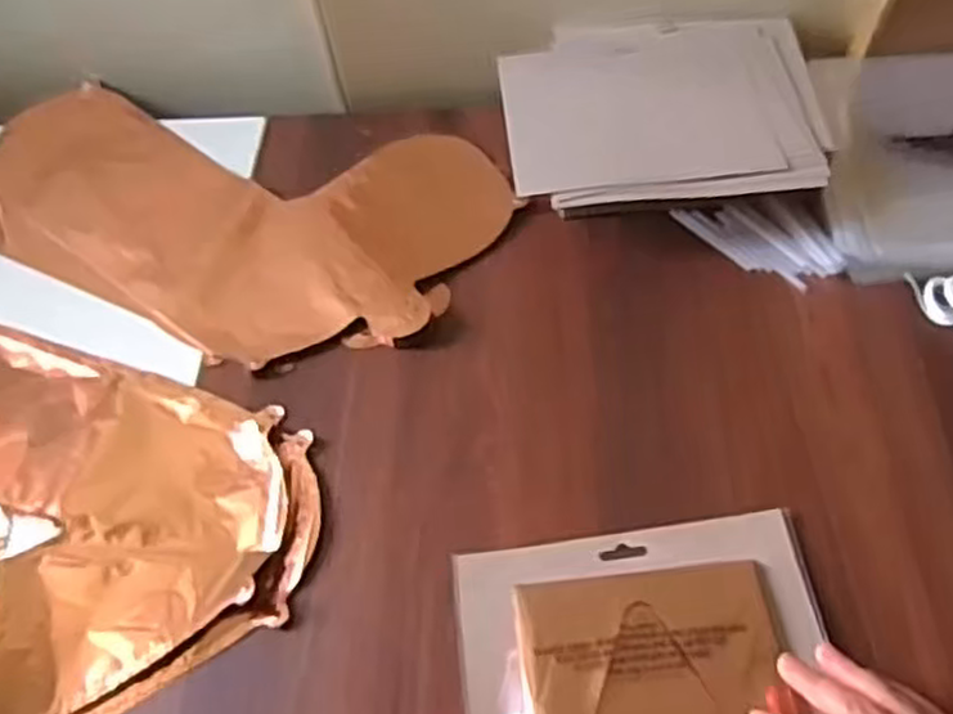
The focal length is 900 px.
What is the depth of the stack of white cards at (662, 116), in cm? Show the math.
Edges: (505, 124), (817, 99)
Physical size ≈ 23.6 cm
Apparent size = sqrt((817 - 505)^2 + (124 - 99)^2) = 313 px
Distance = focal length * physical size / apparent size = 900 * 23.6 / 313 = 67.9 cm
